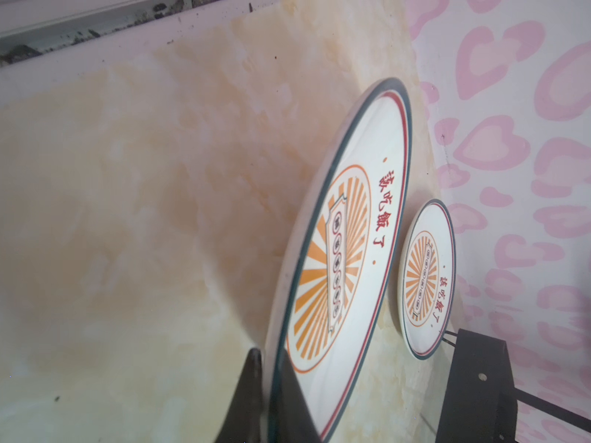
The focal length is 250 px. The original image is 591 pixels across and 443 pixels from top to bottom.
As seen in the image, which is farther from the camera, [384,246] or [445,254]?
[445,254]

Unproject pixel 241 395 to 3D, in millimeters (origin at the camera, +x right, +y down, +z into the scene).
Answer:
(-15, 46, 68)

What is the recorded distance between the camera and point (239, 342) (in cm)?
14.5

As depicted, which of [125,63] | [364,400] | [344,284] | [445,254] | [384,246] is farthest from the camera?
[445,254]

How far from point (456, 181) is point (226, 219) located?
1.324 ft

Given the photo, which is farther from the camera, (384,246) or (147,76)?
(384,246)

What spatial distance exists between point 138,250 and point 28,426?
6.9 centimetres

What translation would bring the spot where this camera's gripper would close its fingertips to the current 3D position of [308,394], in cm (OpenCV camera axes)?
(1.9, 4.5, 5.6)

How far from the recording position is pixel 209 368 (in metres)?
0.132

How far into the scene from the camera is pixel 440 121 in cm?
37.9

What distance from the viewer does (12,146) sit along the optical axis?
2.95 inches

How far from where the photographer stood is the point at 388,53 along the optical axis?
0.884 feet

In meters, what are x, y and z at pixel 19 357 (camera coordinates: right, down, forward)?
(-0.099, 0.046, 0.077)

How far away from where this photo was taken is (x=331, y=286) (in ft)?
0.515

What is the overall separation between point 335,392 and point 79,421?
15.1cm

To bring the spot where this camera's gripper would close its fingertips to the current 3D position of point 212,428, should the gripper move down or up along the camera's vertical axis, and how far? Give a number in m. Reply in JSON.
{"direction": "down", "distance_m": 0.057}

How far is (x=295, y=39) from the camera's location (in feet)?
0.559

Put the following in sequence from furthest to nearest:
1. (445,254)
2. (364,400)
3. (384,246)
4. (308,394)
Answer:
1. (445,254)
2. (364,400)
3. (384,246)
4. (308,394)

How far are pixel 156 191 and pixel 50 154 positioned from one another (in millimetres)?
39

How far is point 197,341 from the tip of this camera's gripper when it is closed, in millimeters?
52

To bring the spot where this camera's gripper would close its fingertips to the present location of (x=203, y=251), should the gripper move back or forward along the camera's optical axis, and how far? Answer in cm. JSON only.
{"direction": "forward", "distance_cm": 3.4}

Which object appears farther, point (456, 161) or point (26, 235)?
point (456, 161)

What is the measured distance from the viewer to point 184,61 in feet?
0.383

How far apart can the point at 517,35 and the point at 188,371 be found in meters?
0.423

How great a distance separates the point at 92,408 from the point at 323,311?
11.8cm

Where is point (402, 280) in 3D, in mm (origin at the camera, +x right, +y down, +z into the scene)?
(114, 60, 285)

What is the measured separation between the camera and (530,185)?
0.373 meters
